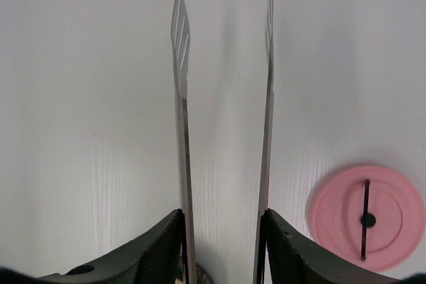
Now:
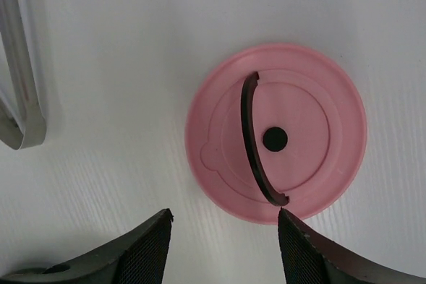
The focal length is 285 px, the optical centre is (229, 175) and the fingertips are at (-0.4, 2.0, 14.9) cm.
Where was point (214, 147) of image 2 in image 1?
[330, 214]
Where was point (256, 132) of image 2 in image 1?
[358, 213]
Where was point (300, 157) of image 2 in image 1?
[380, 235]
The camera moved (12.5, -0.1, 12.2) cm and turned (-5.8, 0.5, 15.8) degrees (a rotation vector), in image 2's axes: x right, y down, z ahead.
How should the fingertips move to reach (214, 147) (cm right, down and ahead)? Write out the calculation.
Match in image 1: (330, 214)
Lens distortion: small
Without the rotation = (330, 214) rotated by (5.8, -0.5, -15.8) degrees = (330, 157)
Parallax in x = 330 - 214 = 116 px
Pixels from centre = 330 - 229 = 101 px
Depth = (focal length × move right - pixels from centre × move ahead) / parallax = (285 × 12.5 - 101 × 12.2) / 116 = (3562.5 - 1232.2) / 116 = 2330.3 / 116 = 20.1 cm
Right of the camera = (x - centre x) × depth / focal length = (214 - 229) × 20.1 / 285 = -1.1 cm
Down from the camera = (y - centre y) × depth / focal length = (147 - 175) × 20.1 / 285 = -2.0 cm
From the fingertips = (right, down, depth) - fingertips = (-1.1, -2.0, 20.1) - (-0.4, 2.0, 14.9) = (-0.7, -4.0, 5.2) cm
Between the fingers? no
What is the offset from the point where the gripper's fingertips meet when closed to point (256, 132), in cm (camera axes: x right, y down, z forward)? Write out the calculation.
Match in image 1: (358, 213)
Lens distortion: small
Without the rotation = (358, 213) rotated by (5.8, -0.5, -15.8) degrees = (356, 148)
Parallax in x = 356 - 256 = 100 px
Pixels from centre = 356 - 229 = 127 px
Depth = (focal length × move right - pixels from centre × move ahead) / parallax = (285 × 12.5 - 127 × 12.2) / 100 = (3562.5 - 1549.4) / 100 = 2013.1 / 100 = 20.1 cm
Right of the camera = (x - centre x) × depth / focal length = (256 - 229) × 20.1 / 285 = 1.9 cm
Down from the camera = (y - centre y) × depth / focal length = (132 - 175) × 20.1 / 285 = -3.0 cm
From the fingertips = (right, down, depth) - fingertips = (1.9, -3.0, 20.1) - (-0.4, 2.0, 14.9) = (2.3, -5.0, 5.2) cm
Between the fingers? no
